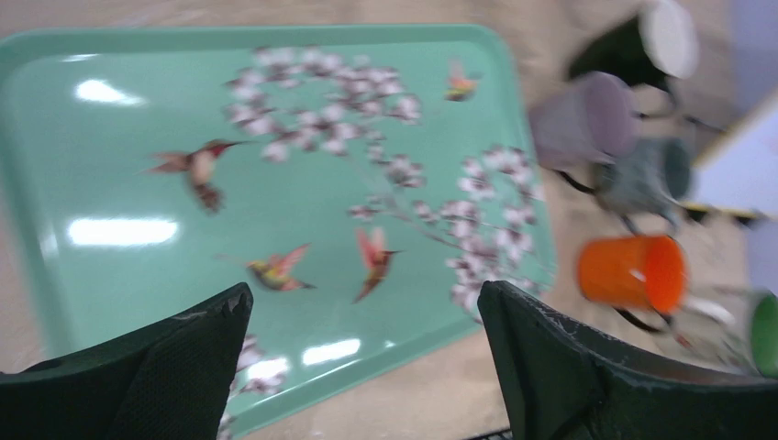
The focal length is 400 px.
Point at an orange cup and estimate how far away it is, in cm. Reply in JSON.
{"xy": [633, 266], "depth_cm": 41.8}
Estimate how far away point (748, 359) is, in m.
0.455
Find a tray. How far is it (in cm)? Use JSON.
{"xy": [384, 167], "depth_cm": 37.2}
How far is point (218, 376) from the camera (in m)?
0.120
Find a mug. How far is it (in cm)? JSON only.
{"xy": [582, 121], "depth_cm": 38.4}
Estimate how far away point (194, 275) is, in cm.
29.6
